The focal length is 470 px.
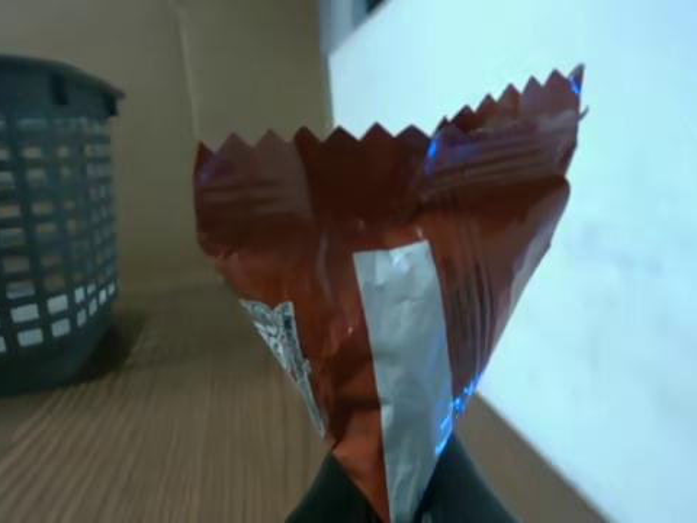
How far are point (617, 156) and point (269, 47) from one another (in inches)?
26.11

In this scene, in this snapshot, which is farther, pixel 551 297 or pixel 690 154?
pixel 551 297

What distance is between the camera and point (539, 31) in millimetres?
245

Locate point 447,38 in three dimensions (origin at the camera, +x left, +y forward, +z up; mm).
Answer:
(-77, 355, 171)

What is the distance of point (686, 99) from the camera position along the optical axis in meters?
0.168

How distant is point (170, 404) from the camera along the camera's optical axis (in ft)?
1.334

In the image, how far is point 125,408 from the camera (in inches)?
15.95

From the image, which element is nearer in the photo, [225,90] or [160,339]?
[160,339]

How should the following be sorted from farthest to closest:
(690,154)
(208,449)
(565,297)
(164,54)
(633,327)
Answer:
(164,54)
(208,449)
(565,297)
(633,327)
(690,154)

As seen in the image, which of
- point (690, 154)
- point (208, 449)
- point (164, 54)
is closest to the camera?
point (690, 154)

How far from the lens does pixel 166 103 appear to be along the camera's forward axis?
2.414 ft

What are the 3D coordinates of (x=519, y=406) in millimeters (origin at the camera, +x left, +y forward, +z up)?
(-115, 310, -98)

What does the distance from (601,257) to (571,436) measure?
108 mm

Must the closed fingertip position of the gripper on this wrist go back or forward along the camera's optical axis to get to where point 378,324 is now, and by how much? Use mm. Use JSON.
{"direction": "back", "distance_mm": 27}

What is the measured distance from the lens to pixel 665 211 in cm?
18.3

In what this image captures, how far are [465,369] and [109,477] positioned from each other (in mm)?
329

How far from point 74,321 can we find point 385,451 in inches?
19.61

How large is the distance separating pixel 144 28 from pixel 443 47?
0.535 m

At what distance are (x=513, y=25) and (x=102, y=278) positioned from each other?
1.635ft

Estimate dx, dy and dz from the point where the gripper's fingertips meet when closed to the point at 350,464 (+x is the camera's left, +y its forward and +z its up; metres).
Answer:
(0.007, -0.027, 0.005)

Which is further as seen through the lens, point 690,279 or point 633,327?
point 633,327

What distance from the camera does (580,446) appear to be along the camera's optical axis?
0.252 meters

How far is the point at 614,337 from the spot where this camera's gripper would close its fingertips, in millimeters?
173

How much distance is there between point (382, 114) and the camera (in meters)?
0.530

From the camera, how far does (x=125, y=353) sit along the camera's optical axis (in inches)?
20.46

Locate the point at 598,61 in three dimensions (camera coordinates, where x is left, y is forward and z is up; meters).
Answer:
(-0.116, 0.208, 0.092)

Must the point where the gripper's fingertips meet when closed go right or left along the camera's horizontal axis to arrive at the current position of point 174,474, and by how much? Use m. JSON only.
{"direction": "left", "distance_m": 0.120}
